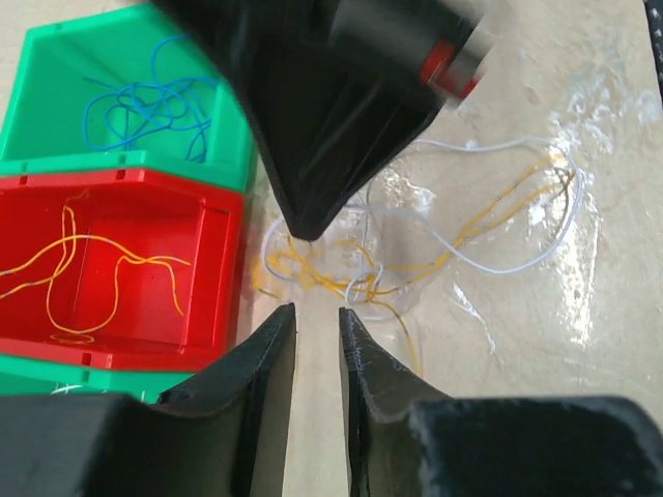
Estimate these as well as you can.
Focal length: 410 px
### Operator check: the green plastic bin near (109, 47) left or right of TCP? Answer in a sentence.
With respect to the fingers, the green plastic bin near (109, 47) is located on the left.

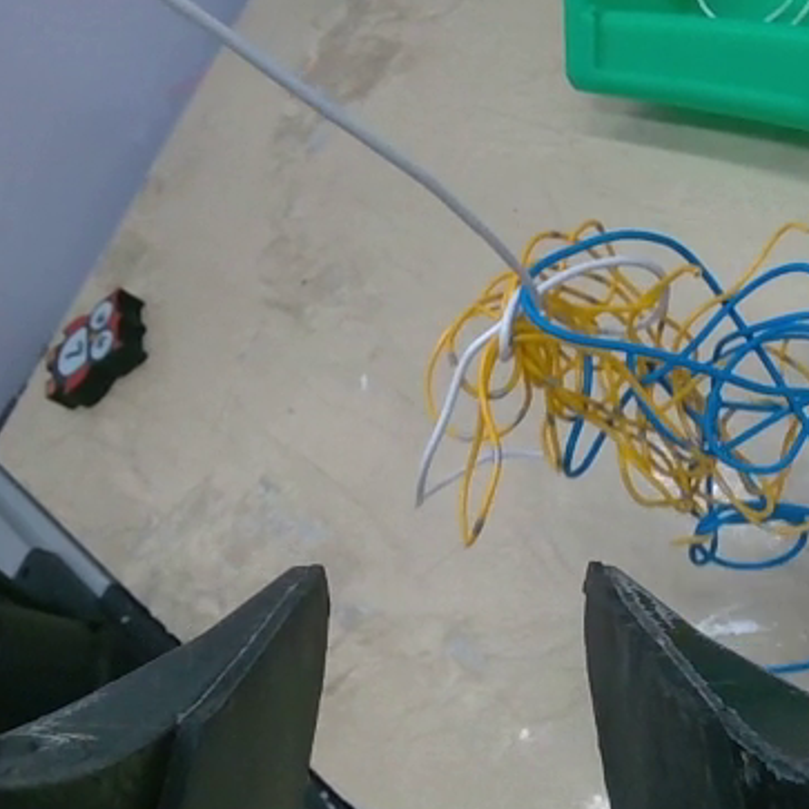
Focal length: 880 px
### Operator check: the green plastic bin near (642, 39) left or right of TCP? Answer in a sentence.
With respect to the fingers, the green plastic bin is located on the right.

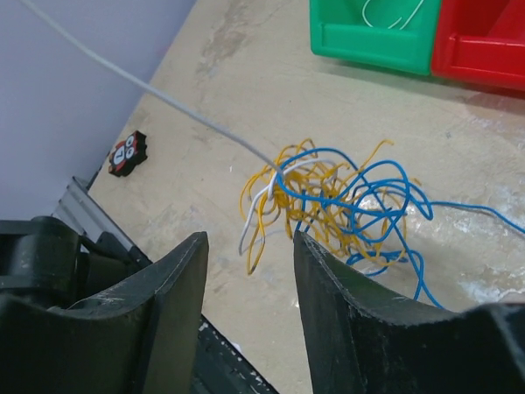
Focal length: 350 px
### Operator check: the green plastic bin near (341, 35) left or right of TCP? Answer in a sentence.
With respect to the fingers, the green plastic bin near (341, 35) is located on the right.

